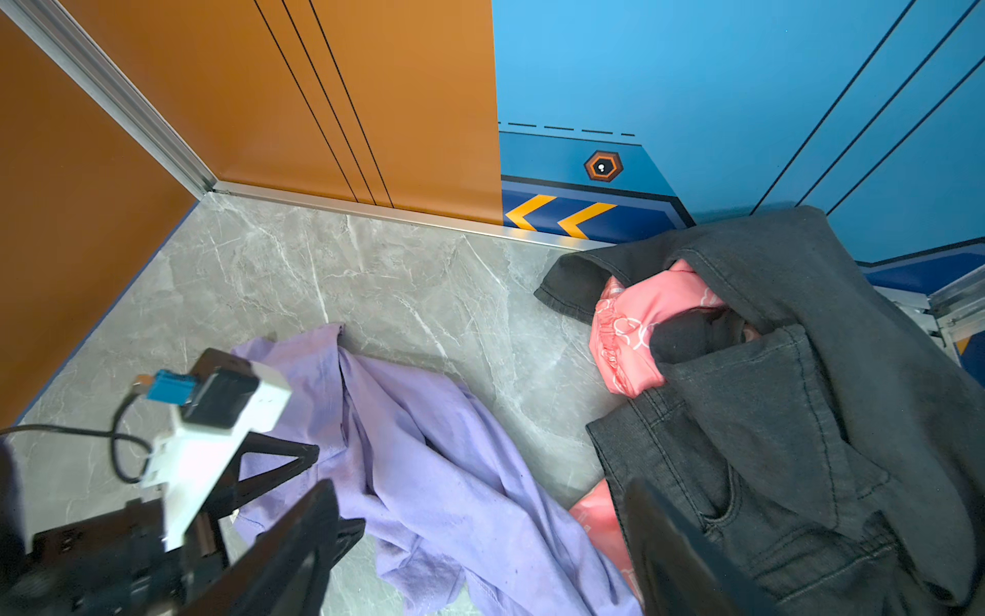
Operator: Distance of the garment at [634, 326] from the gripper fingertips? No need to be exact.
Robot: 31cm
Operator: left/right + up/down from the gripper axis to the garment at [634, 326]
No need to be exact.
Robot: 16cm to the right; 10cm down
